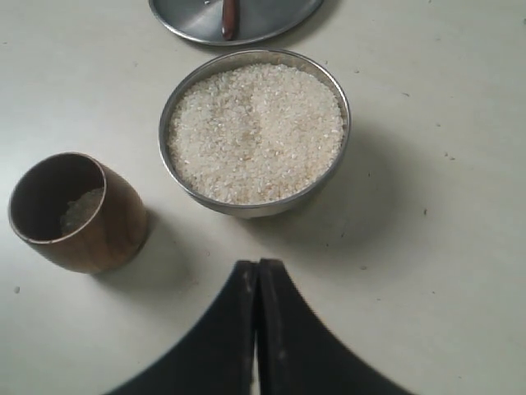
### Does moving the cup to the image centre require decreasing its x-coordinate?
no

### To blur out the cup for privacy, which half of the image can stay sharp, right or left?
right

